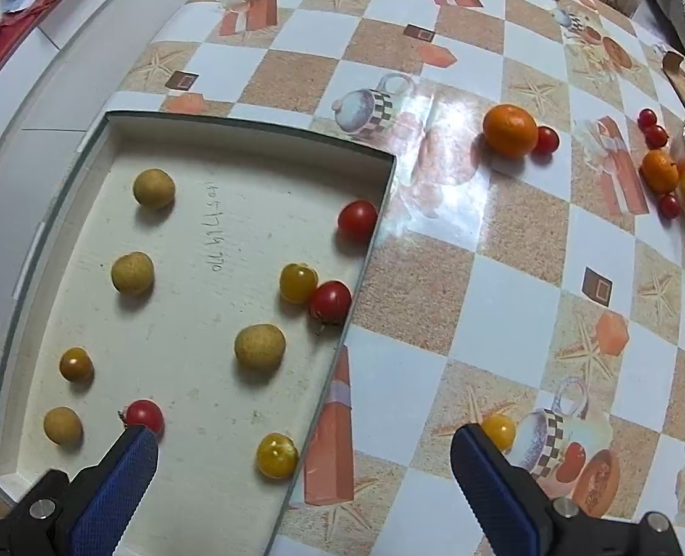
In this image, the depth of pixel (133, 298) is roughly 213 millimetres.
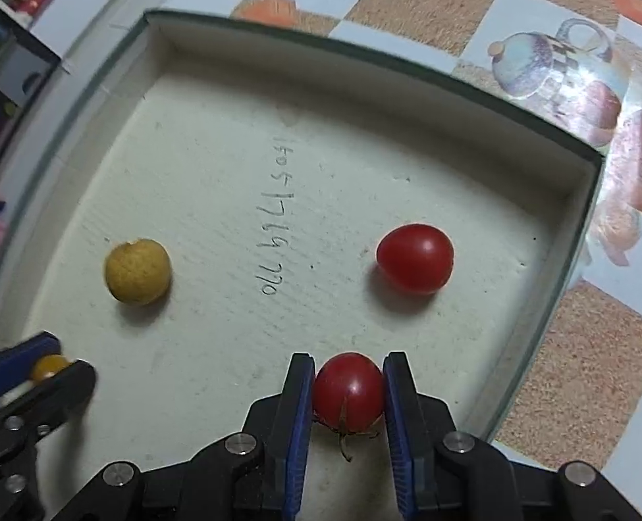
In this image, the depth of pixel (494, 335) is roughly 125 millimetres.
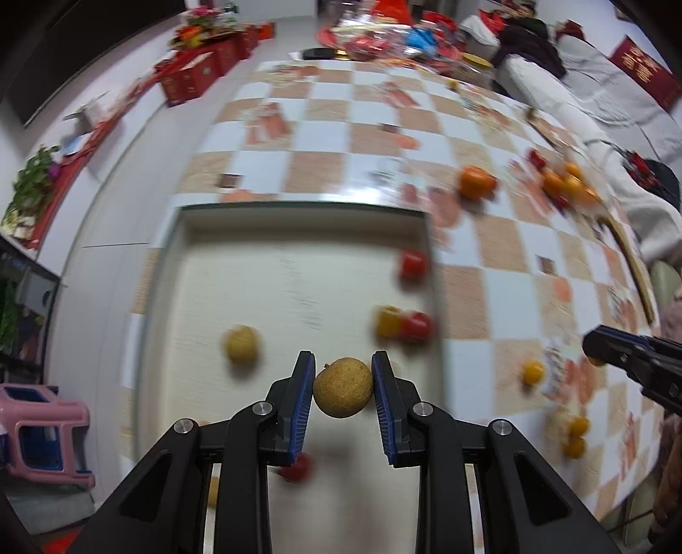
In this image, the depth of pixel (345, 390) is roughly 98 millimetres.
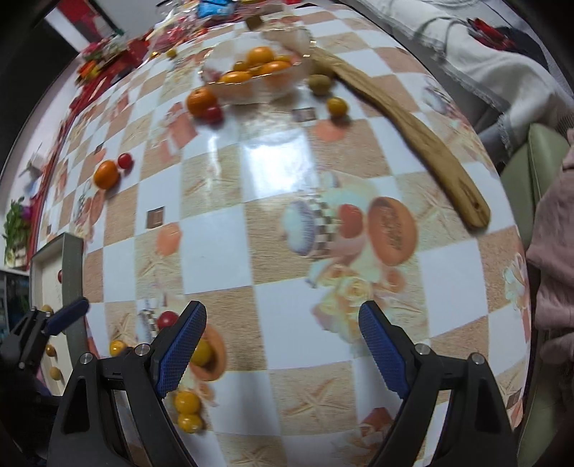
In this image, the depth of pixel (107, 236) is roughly 204 millimetres.
